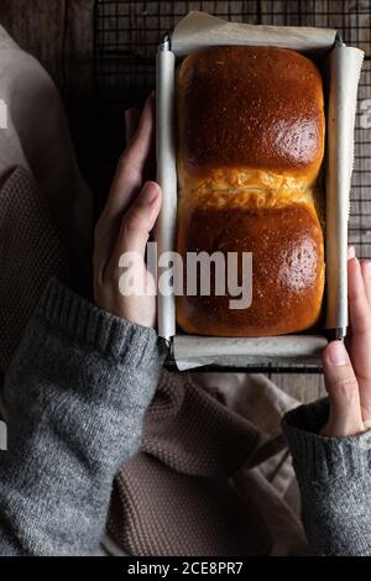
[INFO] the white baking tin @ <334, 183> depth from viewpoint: 724 mm
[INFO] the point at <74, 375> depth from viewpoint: 773 mm
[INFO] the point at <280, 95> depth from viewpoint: 709 mm
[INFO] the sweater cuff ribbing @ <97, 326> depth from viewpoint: 756 mm
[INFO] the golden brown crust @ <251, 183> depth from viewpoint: 718 mm
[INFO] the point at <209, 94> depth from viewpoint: 711 mm
